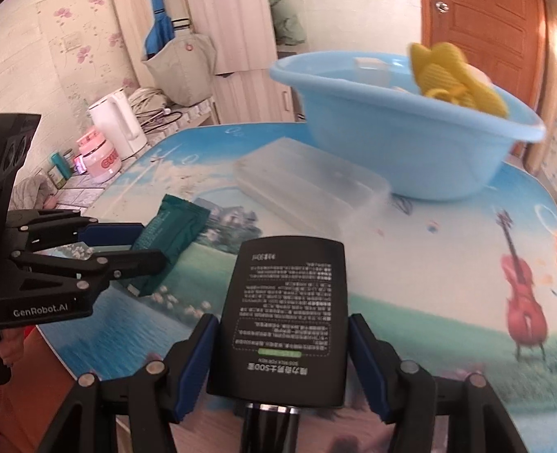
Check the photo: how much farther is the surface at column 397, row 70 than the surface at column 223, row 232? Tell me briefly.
Looks like 7 cm.
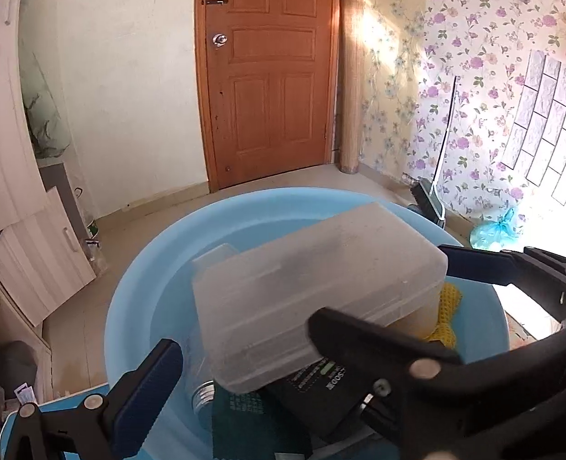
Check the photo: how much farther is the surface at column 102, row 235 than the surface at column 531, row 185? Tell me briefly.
Looks like 48 cm.
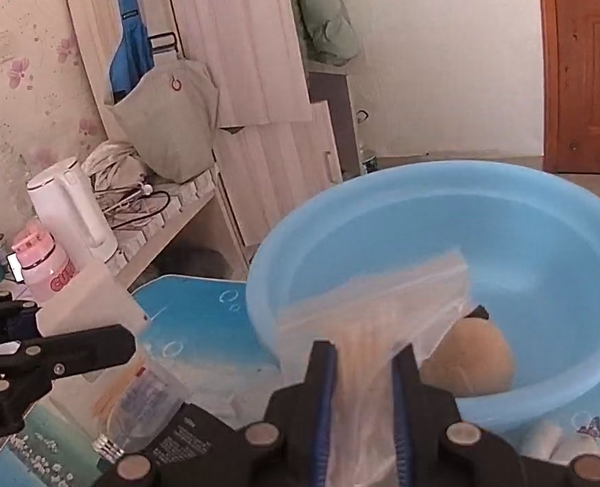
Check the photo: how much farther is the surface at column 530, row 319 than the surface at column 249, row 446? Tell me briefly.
Looks like 21 cm.
